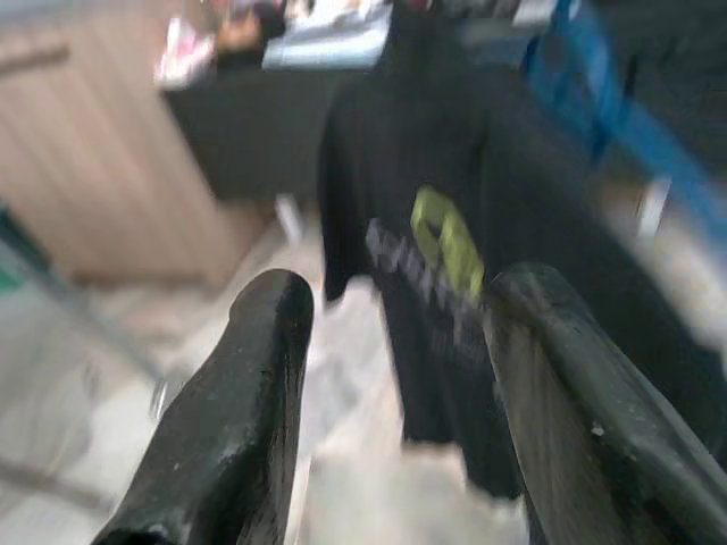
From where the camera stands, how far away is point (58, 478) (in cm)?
93.6

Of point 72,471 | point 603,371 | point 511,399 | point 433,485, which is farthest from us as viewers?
point 72,471

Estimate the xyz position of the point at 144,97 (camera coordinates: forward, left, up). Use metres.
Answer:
(1.030, 0.502, 0.408)

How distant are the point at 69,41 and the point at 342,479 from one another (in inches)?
38.86

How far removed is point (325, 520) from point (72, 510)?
1.638 feet

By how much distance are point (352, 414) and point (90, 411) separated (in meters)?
0.625

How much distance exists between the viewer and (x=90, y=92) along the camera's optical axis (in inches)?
35.95

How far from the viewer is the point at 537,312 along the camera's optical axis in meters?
0.079

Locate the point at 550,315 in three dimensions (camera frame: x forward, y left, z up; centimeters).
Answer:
(7.7, -3.1, -0.7)

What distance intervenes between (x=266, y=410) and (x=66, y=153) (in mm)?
1213

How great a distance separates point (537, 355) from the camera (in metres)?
0.076

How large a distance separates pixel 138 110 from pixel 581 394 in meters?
1.163

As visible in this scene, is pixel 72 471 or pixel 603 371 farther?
pixel 72 471

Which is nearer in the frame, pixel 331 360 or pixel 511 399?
pixel 511 399

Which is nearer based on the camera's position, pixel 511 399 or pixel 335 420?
pixel 511 399

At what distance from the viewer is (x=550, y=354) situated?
2.83 inches

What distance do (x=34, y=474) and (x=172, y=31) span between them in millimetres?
1019

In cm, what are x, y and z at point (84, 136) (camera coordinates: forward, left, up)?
(96.8, 60.1, 29.9)

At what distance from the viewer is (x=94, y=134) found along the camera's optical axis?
37.40 inches

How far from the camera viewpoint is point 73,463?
3.103 feet

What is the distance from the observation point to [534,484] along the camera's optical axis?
3.17 inches

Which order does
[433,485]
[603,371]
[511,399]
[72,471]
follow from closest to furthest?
[603,371]
[511,399]
[433,485]
[72,471]

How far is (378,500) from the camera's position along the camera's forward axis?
31.70 inches
